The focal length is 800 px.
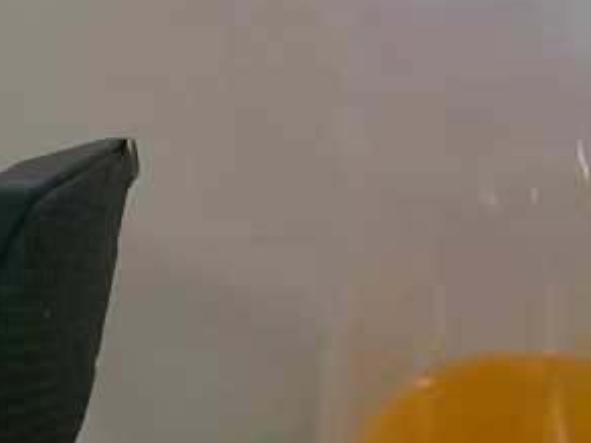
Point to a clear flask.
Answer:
[515,41]

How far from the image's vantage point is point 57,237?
0.08m

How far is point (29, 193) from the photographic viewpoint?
0.249 ft

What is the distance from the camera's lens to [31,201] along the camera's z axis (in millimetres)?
75

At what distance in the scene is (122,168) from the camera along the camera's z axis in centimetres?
10.1
